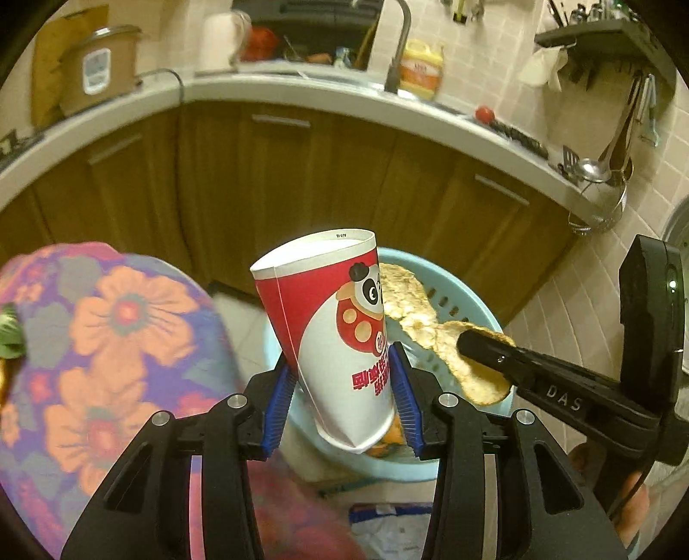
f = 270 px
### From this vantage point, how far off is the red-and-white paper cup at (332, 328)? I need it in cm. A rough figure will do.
Approximately 9 centimeters

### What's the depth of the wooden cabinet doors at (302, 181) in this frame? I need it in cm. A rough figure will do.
Approximately 59 centimeters

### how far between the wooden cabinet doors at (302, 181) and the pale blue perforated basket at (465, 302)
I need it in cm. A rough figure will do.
Approximately 46 centimeters

